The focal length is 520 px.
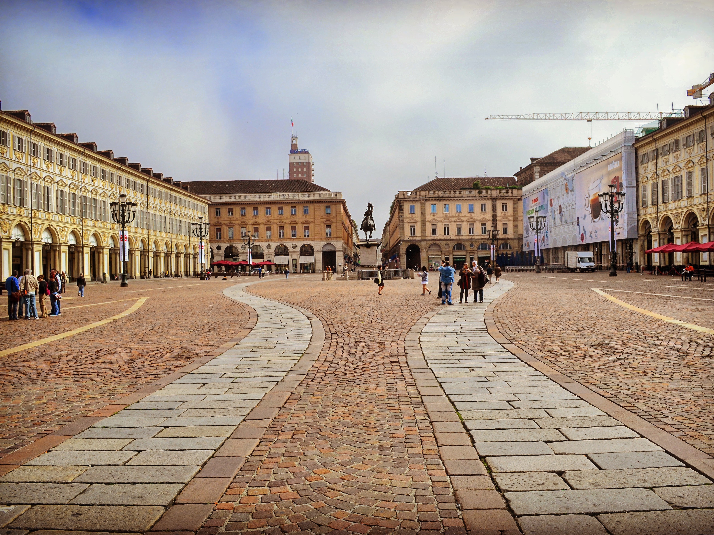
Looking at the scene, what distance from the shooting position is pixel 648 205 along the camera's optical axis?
49225 millimetres

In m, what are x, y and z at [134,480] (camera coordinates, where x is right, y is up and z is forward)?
(-1.52, -1.46, 3.60)

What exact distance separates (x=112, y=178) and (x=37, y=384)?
177 ft

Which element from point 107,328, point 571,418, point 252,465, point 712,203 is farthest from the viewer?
point 712,203

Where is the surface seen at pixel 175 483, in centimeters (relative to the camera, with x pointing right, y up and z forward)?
(-122, -146, 355)

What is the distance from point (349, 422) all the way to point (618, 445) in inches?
90.5

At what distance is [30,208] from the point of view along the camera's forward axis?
39.1 m

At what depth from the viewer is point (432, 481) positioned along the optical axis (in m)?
3.54

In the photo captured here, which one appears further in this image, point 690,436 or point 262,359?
point 262,359

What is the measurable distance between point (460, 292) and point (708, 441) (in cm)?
1848

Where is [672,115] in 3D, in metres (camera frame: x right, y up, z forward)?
(37.44, 18.07, 61.50)

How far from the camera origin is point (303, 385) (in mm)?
6504

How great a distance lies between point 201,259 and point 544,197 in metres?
47.9

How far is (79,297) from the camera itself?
26411 millimetres

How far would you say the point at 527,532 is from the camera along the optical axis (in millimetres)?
2793

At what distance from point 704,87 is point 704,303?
9.42 metres

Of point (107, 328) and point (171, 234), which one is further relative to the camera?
point (171, 234)

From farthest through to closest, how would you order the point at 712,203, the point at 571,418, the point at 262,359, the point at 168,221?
1. the point at 168,221
2. the point at 712,203
3. the point at 262,359
4. the point at 571,418

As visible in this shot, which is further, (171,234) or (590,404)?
(171,234)

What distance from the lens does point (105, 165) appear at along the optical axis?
5331 centimetres

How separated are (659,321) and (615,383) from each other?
22.8ft

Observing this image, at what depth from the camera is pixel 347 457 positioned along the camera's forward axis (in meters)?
4.03

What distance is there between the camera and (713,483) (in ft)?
10.9
